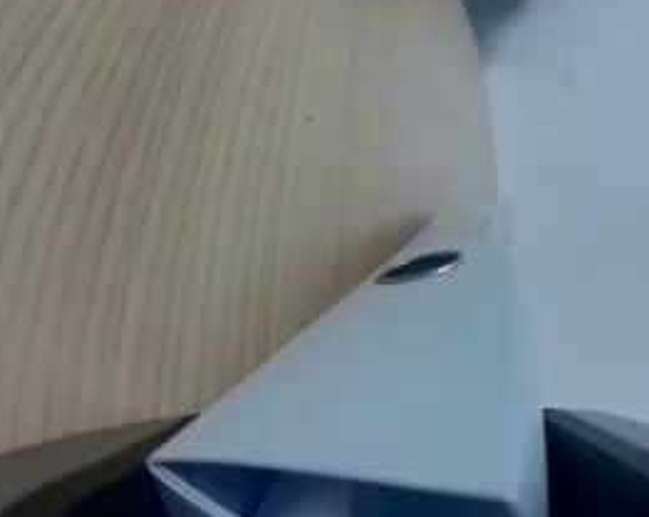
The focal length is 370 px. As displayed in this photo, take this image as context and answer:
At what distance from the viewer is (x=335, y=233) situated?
17.8 centimetres

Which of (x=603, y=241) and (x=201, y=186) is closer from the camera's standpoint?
(x=201, y=186)

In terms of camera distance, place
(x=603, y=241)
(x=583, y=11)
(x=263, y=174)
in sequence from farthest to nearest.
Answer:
(x=583, y=11), (x=603, y=241), (x=263, y=174)

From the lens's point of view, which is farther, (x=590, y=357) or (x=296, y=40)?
(x=590, y=357)

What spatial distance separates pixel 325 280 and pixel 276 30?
111 mm

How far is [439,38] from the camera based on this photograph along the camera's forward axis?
16.79 inches

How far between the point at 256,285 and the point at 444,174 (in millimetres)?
304

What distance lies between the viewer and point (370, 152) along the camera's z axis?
0.713ft

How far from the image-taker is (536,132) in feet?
2.50

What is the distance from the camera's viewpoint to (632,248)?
604 millimetres

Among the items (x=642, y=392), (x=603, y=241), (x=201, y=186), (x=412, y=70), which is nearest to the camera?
(x=201, y=186)

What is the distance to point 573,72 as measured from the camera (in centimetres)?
72.9

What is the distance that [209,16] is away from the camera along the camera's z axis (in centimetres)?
11.1

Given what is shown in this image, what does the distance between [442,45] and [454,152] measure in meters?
0.15

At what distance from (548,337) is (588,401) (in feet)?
0.51

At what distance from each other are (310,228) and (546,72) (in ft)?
3.09

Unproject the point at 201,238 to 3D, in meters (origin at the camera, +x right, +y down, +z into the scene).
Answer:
(-0.037, -0.006, 0.112)

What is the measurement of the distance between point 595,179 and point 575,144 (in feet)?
0.32

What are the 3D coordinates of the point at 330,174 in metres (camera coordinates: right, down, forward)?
(0.002, -0.041, 0.178)

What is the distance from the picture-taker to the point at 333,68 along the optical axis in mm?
183

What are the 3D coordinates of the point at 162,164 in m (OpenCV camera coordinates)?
(-0.045, -0.025, 0.100)

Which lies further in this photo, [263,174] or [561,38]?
[561,38]

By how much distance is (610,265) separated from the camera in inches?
24.64
